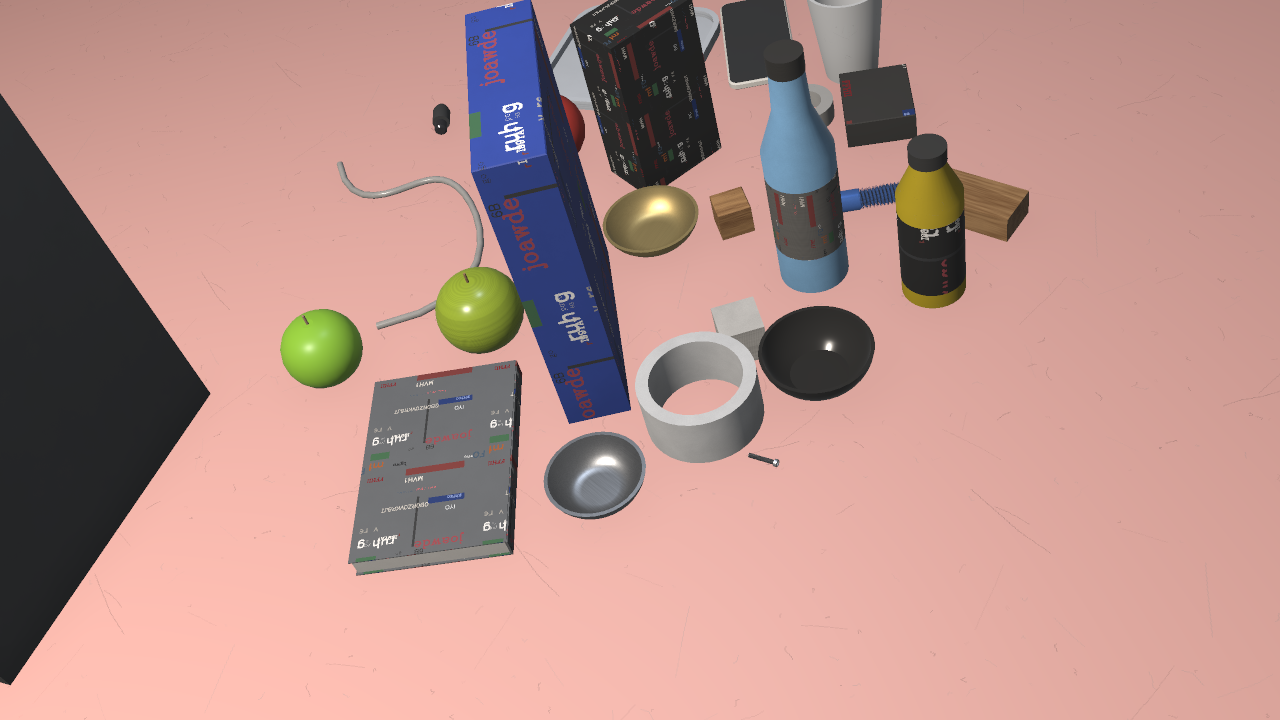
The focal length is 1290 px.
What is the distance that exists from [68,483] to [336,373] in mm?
231

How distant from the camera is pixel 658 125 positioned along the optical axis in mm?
1198

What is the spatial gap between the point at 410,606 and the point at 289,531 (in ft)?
0.467

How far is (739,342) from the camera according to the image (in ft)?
3.379

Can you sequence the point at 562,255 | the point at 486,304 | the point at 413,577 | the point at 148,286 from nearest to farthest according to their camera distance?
the point at 562,255
the point at 413,577
the point at 486,304
the point at 148,286

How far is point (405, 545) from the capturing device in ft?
3.284

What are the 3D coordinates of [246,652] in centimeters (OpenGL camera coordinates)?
(-30.2, -22.4, -98.8)

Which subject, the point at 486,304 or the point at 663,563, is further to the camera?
the point at 486,304

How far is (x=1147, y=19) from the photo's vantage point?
126.7 centimetres

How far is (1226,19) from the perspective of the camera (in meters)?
1.243

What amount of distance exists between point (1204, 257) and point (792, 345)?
343 millimetres

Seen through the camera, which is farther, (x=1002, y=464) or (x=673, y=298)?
(x=673, y=298)

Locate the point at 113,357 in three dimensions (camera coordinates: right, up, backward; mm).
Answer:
(-437, 2, -1069)

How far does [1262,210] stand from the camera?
3.524ft

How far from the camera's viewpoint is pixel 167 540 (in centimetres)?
107.8

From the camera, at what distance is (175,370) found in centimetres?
113.9

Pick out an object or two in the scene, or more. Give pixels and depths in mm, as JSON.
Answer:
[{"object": "bowl", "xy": [595, 475], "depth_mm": 1027}, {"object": "plug", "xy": [441, 118], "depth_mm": 1372}]

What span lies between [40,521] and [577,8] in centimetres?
81.5
